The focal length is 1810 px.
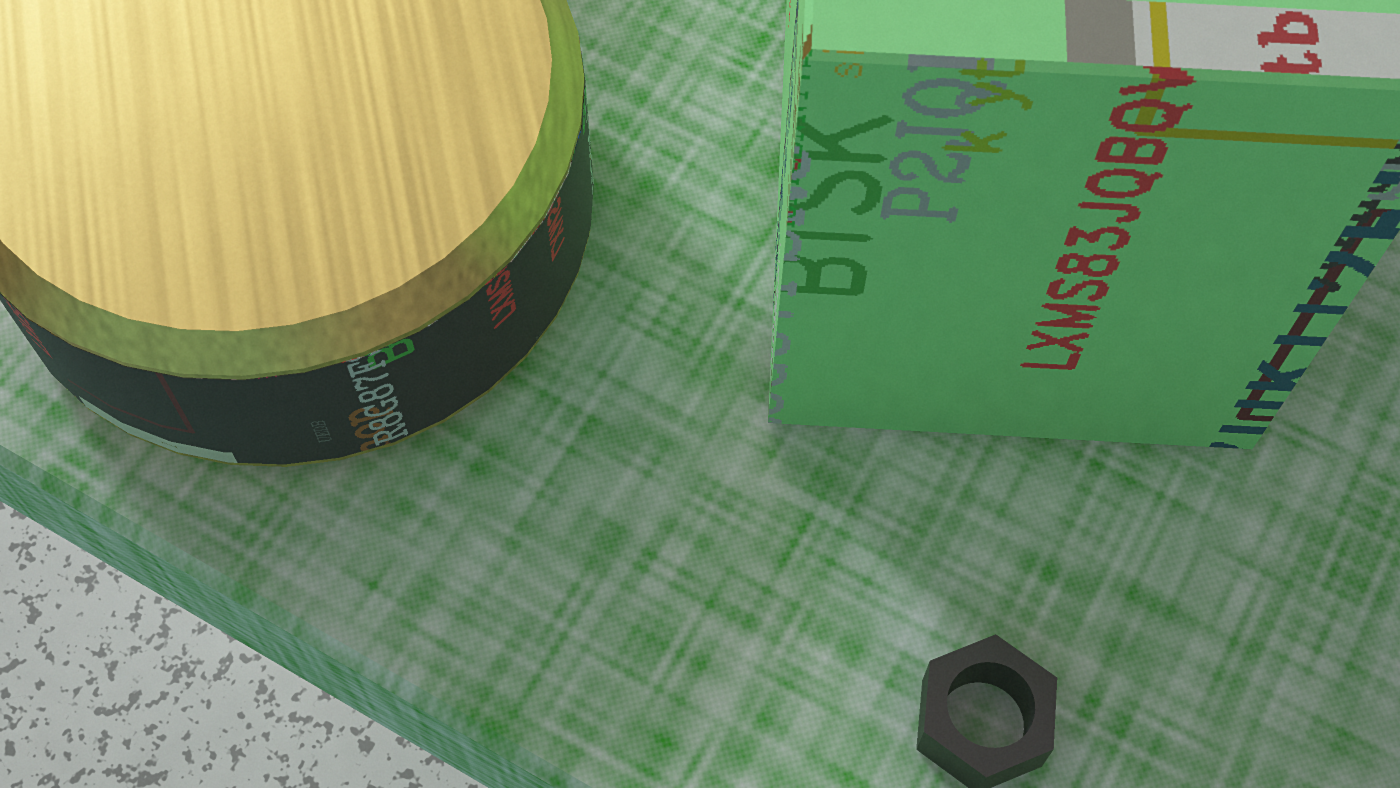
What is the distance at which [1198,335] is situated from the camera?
22.2 cm

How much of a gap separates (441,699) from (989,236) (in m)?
0.09

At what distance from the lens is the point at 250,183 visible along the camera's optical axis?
22.7 centimetres

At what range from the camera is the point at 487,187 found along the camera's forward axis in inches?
8.94

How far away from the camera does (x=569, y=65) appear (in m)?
0.24

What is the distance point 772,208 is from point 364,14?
6.6cm

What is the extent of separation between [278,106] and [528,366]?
0.05m

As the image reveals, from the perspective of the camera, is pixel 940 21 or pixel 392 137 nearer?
pixel 940 21

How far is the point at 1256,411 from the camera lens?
0.24 meters

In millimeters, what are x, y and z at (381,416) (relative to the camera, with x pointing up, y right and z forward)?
(-3, -42, 237)

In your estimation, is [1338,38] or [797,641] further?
[797,641]

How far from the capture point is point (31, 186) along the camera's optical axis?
227 millimetres

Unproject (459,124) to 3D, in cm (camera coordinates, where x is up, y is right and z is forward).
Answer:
(3.4, -3.1, 23.1)

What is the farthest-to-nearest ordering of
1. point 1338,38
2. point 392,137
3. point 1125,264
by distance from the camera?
1. point 392,137
2. point 1125,264
3. point 1338,38

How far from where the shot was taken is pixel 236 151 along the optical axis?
229mm

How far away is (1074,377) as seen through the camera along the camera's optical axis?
0.765 feet

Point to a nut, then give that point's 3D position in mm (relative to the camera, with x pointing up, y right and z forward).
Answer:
[1002, 674], at (-36, 39, 230)

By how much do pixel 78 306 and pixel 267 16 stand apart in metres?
0.05
